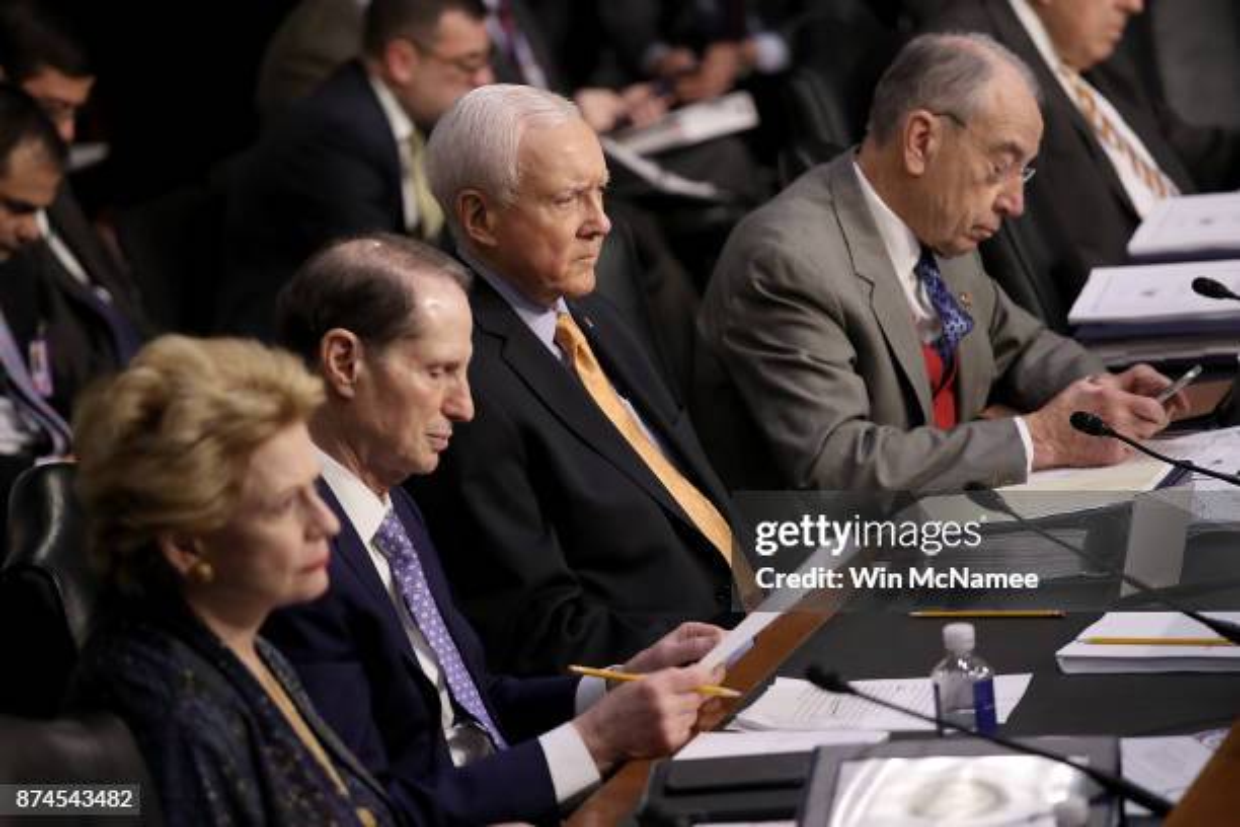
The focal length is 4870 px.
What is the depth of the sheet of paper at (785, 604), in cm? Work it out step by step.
Opposite edges: (720, 666), (853, 546)
Real span across the line of sight ≈ 21.1 cm
Apparent span = √((853 - 720)² + (666 - 546)²) = 179 px
Distance = focal length × real span / apparent span = 4870 × 21.1 / 179 = 574.1 cm
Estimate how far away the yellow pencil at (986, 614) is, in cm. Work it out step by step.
Opposite edges: (909, 614), (1065, 614)
Real span across the line of sight ≈ 18.3 cm
Apparent span = 1065 - 909 = 156 px
Distance = focal length × real span / apparent span = 4870 × 18.3 / 156 = 571.3 cm
